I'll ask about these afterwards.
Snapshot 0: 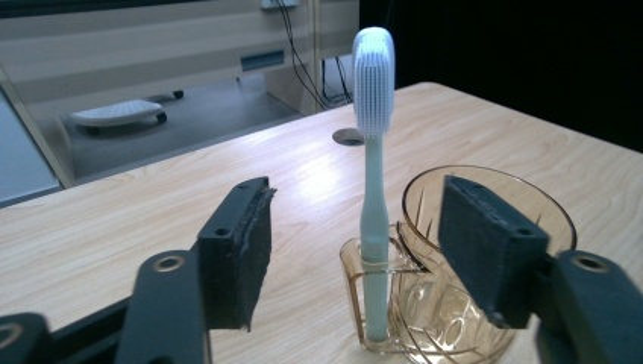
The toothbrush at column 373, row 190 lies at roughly 13.2 centimetres from the camera.
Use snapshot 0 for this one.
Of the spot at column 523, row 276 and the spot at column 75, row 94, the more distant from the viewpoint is the spot at column 75, row 94.
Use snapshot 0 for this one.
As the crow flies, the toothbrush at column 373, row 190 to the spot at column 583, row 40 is 116.6 centimetres.
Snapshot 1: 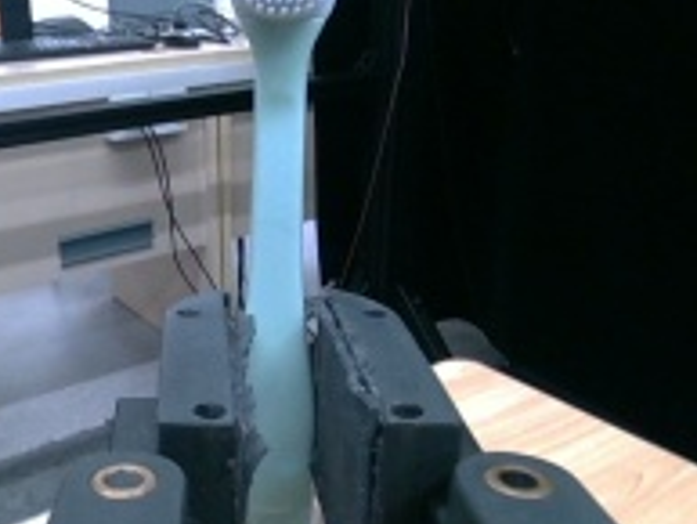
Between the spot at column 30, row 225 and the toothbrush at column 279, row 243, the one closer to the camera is the toothbrush at column 279, row 243.
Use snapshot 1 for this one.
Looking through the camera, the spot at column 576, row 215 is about 146.3 centimetres away.
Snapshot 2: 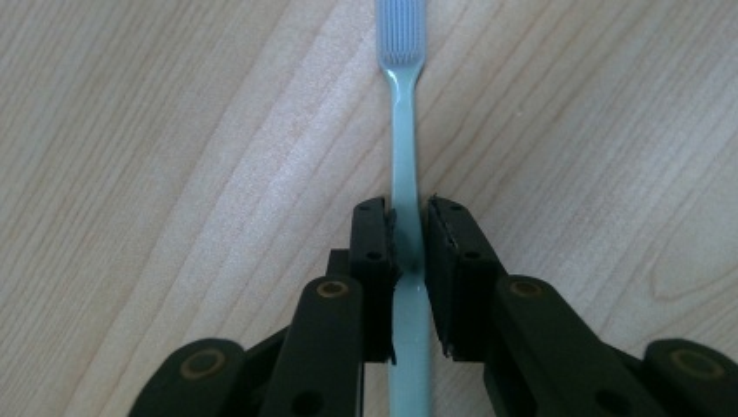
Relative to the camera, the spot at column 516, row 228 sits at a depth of 10.8 centimetres.
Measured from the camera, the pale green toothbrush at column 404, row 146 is 10.3 centimetres away.
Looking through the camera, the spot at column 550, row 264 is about 10.9 centimetres away.
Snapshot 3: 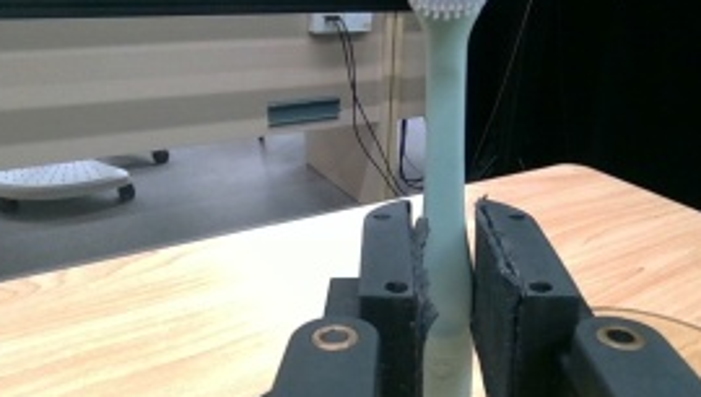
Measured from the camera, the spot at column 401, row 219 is 9.8 centimetres away.
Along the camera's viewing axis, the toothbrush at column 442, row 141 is 9.3 centimetres out.
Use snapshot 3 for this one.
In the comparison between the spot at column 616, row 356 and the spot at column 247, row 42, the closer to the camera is the spot at column 616, row 356.
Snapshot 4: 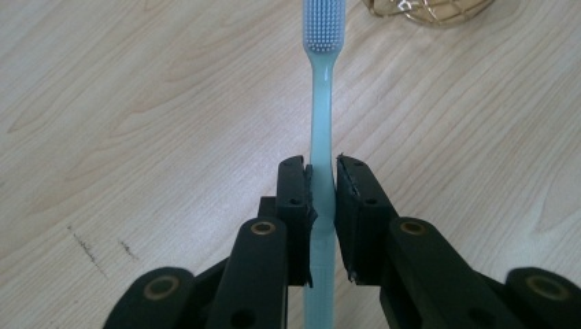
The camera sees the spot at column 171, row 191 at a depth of 19.2 centimetres.
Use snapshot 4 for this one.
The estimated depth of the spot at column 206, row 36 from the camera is 20.4 centimetres.
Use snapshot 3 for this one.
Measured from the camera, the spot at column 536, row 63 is 146.9 centimetres away.
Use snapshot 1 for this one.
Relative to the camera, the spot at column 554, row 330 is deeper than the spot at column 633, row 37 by 24.1 centimetres.
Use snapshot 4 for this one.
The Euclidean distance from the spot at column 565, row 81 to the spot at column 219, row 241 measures 23.6 centimetres.
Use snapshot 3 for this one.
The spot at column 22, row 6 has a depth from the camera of 92.7 centimetres.
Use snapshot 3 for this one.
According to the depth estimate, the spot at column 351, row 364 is 6.5 centimetres from the camera.
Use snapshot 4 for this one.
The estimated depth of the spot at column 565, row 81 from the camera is 18.3 centimetres.
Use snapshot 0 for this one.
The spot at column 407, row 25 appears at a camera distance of 142.6 centimetres.
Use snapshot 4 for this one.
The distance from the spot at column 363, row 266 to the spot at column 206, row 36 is 18.6 centimetres.
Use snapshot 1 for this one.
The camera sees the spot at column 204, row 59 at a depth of 144.6 centimetres.
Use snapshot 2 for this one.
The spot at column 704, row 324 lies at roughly 11.0 centimetres from the camera.
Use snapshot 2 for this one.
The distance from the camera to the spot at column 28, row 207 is 11.7 centimetres.
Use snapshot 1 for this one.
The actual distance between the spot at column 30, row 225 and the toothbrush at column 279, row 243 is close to 144.7 centimetres.
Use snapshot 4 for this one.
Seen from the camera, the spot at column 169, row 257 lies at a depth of 18.7 centimetres.
